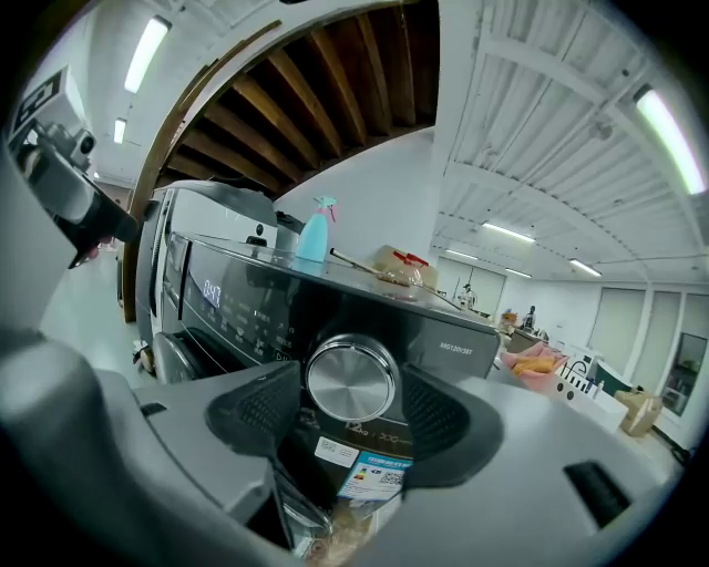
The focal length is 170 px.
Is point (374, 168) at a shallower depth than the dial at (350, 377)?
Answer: no
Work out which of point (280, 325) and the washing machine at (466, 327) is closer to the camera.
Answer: The washing machine at (466, 327) is closer to the camera.
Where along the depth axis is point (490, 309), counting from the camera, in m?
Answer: I'd estimate 4.779 metres.
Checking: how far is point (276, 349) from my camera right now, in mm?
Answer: Its depth is about 132 millimetres.
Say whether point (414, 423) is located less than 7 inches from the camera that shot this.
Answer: yes
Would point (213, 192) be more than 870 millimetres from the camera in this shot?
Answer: no
